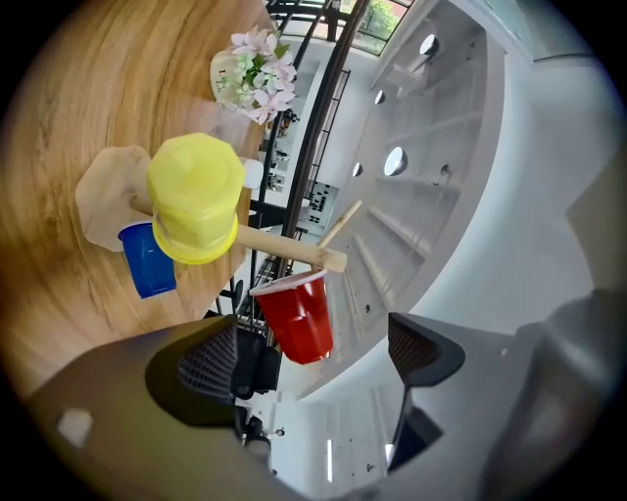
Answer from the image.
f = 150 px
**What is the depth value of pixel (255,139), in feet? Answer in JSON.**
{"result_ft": 1.6}

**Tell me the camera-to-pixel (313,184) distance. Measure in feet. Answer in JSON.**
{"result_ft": 21.2}

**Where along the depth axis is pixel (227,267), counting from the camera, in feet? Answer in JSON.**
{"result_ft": 2.0}

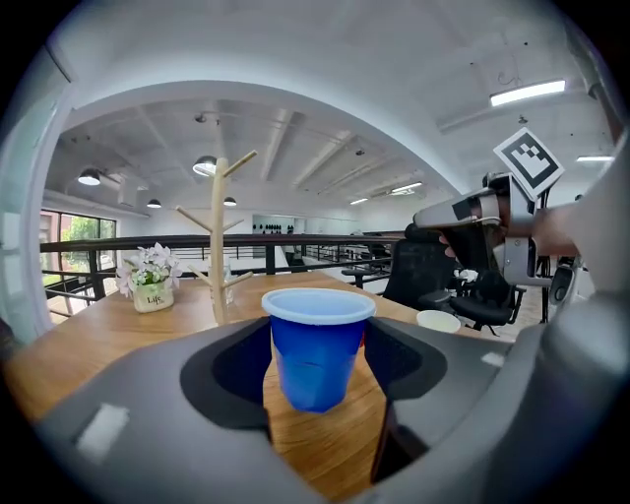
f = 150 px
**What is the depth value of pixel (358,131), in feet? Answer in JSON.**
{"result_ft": 4.3}

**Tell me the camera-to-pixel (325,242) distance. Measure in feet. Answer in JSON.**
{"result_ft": 3.6}

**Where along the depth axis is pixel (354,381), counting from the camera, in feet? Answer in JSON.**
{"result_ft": 0.6}

